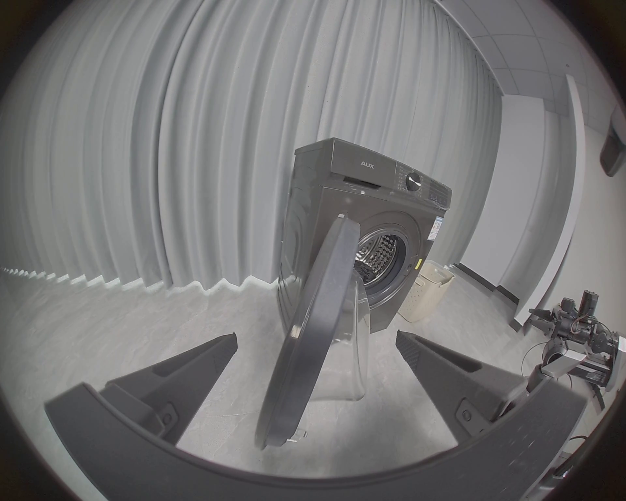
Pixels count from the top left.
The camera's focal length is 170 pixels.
<question>how about the surface at 292,265, is it farther than 30 centimetres from the camera
A) No
B) Yes</question>
<answer>B)</answer>
<question>Of the surface at 183,152 and the surface at 198,295, which sits deeper in the scene?
A) the surface at 183,152
B) the surface at 198,295</question>
<answer>B)</answer>
<question>What's the depth of the surface at 268,203 in this frame?
A) 184.4 centimetres
B) 41.2 centimetres
C) 87.2 centimetres
D) 390.2 centimetres</question>
<answer>C)</answer>
<question>Give me the depth of the surface at 449,248.
A) 182.5 centimetres
B) 1045.7 centimetres
C) 326.5 centimetres
D) 584.3 centimetres</question>
<answer>A)</answer>
<question>i need the depth for the surface at 274,206
A) 329.5 centimetres
B) 170.0 centimetres
C) 87.7 centimetres</question>
<answer>C)</answer>
<question>camera to the surface at 270,101 distance pls
A) 172.3 centimetres
B) 64.0 centimetres
C) 39.0 centimetres
D) 105.0 centimetres</question>
<answer>B)</answer>
<question>Distance of the surface at 274,206 relative to the surface at 183,152?
A) 102.0 centimetres
B) 54.2 centimetres</question>
<answer>B)</answer>
